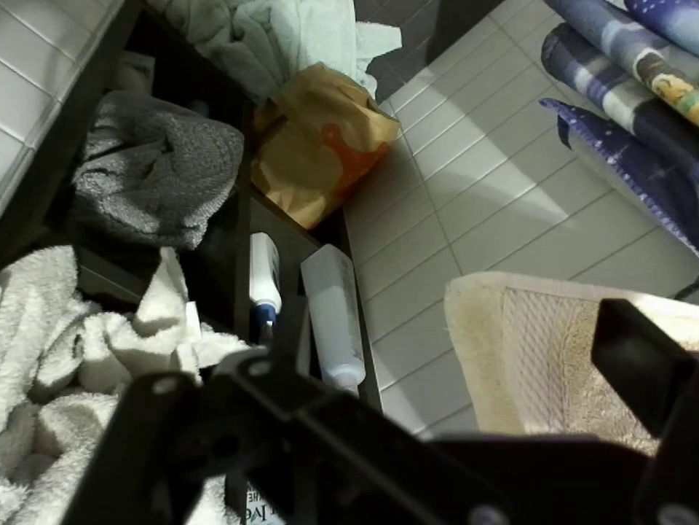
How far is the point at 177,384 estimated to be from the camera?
0.108m

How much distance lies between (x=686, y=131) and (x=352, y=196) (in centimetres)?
58.6

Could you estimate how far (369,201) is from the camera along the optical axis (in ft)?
2.893

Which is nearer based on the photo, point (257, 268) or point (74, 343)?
point (74, 343)

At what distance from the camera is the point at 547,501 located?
82 millimetres

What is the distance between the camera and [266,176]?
30.29 inches

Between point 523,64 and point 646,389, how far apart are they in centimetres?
75.8

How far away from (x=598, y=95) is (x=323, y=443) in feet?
1.562

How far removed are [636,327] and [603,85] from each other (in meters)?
0.397

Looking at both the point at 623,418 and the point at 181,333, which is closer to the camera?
the point at 623,418

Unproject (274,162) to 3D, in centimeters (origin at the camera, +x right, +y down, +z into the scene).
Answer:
(-10.9, -14.6, 77.9)

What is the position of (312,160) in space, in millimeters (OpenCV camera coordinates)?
(-53, -146, 762)

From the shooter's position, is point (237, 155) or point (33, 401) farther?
point (237, 155)

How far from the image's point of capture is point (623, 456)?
9.2 centimetres

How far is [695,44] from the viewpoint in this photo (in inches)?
17.54

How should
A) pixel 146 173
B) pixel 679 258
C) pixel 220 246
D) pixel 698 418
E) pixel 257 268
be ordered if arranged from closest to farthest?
pixel 698 418, pixel 679 258, pixel 146 173, pixel 220 246, pixel 257 268

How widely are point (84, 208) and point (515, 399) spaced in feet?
1.457

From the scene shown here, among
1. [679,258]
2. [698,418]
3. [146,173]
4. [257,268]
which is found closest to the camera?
[698,418]

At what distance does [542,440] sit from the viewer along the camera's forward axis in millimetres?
97

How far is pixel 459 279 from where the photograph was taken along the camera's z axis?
0.289 metres

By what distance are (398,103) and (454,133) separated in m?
0.205

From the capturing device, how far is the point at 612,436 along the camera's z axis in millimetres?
221

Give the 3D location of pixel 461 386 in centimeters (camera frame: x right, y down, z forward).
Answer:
(12.1, 13.3, 57.3)
